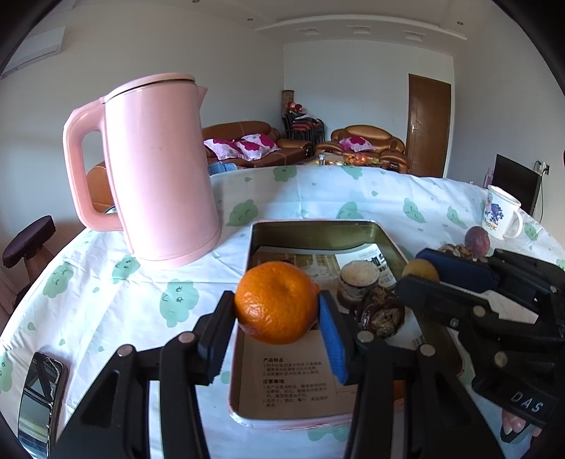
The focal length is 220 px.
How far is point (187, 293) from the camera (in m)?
0.209
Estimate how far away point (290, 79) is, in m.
3.641
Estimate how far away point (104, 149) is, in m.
0.171
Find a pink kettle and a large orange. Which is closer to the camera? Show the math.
Pink kettle: at (148, 121), depth ≈ 16.7 cm
Large orange: at (275, 295), depth ≈ 10.2 cm
Comparison: 10.2 < 16.7
Answer: large orange
